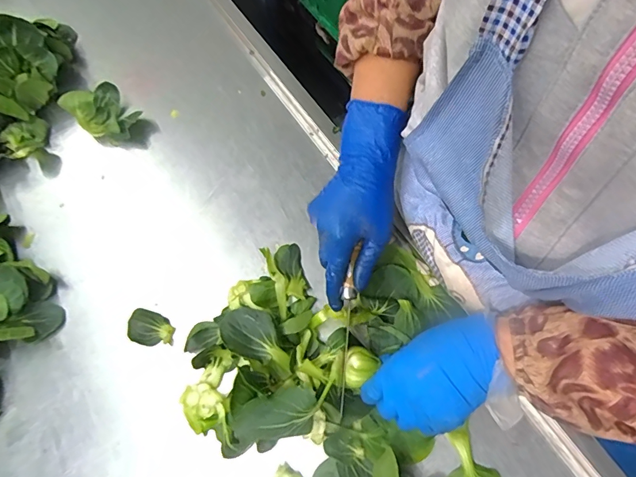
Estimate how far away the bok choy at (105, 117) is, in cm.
51.0
